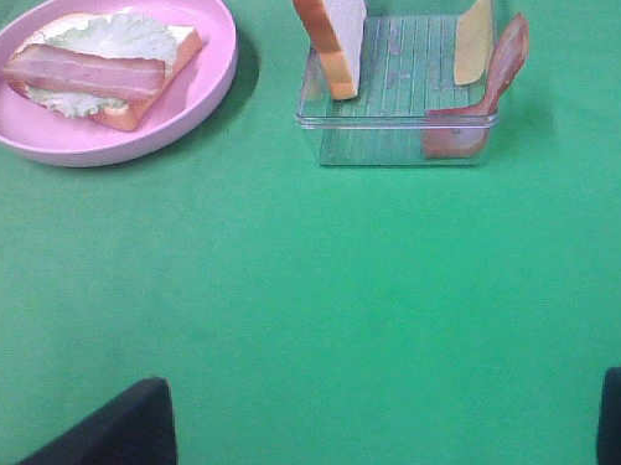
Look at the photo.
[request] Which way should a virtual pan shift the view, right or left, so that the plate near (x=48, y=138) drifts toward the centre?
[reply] Left.
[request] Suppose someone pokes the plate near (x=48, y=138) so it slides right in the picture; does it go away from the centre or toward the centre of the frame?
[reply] Toward the centre.
